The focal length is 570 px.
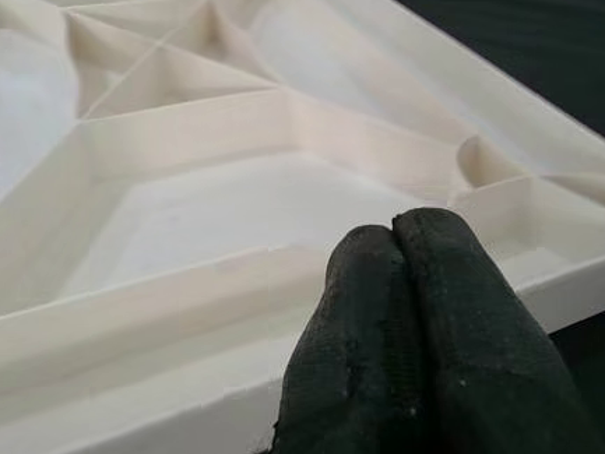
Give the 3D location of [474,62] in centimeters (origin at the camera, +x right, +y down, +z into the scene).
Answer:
(9.8, -9.4, 30.7)

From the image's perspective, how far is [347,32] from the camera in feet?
1.16

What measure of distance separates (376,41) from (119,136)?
0.21m

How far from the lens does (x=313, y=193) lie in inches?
10.10

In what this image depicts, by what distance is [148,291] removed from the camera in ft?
0.59

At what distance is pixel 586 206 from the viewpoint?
0.712ft

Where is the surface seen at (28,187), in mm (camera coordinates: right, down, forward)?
(-102, -15, 221)

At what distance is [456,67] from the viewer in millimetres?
322

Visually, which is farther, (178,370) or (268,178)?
(268,178)

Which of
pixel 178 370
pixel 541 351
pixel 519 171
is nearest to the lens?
pixel 541 351

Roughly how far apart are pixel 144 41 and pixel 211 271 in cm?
20.1

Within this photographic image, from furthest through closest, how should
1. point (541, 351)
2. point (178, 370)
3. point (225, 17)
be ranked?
1. point (225, 17)
2. point (178, 370)
3. point (541, 351)

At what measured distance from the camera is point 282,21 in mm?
411

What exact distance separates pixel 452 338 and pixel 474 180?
194mm

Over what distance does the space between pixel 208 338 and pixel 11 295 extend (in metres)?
0.07

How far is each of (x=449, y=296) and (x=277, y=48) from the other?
0.33 metres

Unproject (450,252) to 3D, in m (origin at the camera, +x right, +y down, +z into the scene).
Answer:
(0.020, 0.003, 0.075)

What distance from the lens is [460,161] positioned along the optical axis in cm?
23.7

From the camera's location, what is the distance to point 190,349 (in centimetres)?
18.4

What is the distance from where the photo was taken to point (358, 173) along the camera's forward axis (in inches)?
10.44

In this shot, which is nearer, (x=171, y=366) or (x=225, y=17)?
(x=171, y=366)

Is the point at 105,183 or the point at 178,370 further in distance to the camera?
the point at 105,183
